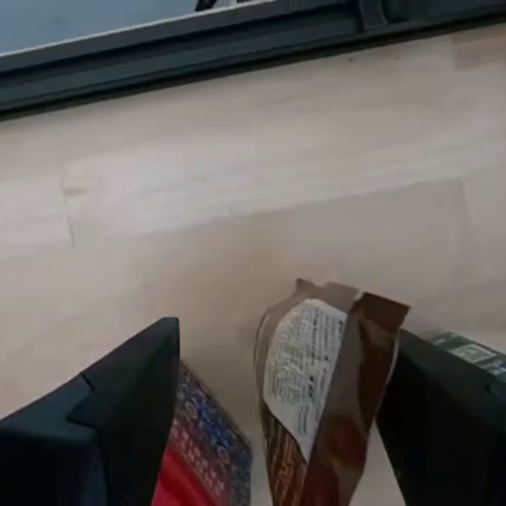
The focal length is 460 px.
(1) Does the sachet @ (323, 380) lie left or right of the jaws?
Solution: right
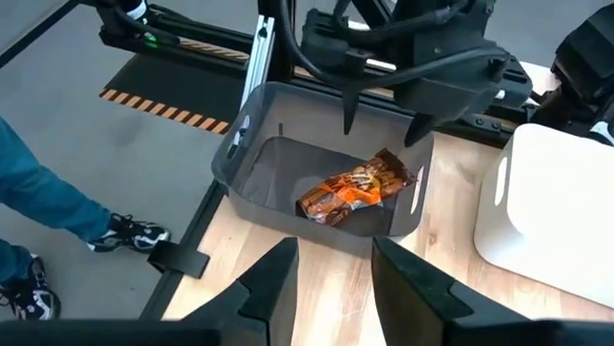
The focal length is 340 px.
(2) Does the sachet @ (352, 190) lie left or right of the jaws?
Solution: right
